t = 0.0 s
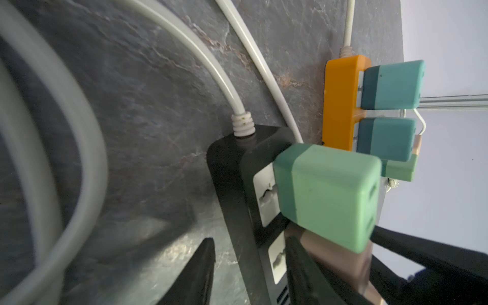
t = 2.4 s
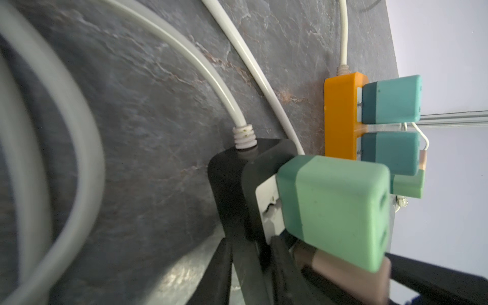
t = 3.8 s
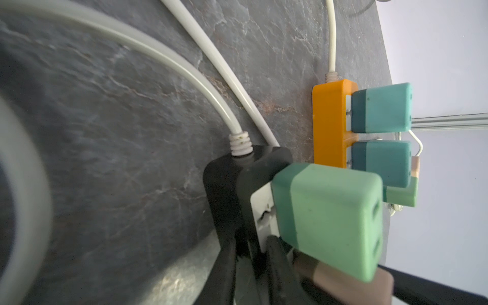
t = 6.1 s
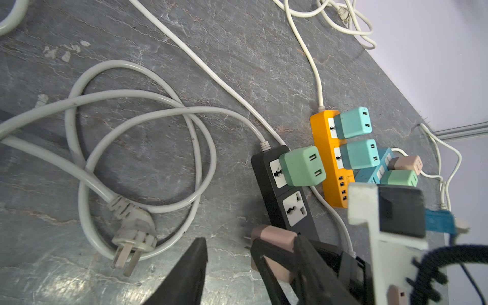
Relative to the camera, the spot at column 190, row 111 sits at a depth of 0.20 m.
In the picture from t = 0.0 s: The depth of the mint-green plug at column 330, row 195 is 0.08 m.
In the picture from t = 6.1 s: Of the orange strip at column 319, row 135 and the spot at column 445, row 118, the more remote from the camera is the spot at column 445, row 118.
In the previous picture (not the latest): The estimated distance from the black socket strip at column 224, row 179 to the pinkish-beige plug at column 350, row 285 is 0.08 m.
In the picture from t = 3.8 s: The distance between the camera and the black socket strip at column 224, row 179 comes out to 0.09 m.
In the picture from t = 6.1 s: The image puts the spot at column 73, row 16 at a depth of 0.18 m.
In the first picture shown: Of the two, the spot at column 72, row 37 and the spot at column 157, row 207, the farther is the spot at column 157, row 207.
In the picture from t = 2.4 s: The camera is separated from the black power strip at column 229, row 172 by 0.09 m.
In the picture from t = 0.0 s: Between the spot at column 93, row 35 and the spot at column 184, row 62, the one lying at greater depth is the spot at column 184, row 62.
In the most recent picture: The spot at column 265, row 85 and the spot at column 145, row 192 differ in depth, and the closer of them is the spot at column 145, row 192.
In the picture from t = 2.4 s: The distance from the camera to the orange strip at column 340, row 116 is 0.18 m.
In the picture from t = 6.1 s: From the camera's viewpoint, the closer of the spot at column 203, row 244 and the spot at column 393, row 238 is the spot at column 203, row 244.
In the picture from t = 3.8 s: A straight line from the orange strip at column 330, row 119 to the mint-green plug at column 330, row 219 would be 0.13 m long.
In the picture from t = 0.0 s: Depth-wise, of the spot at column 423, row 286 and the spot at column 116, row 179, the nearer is the spot at column 116, row 179.
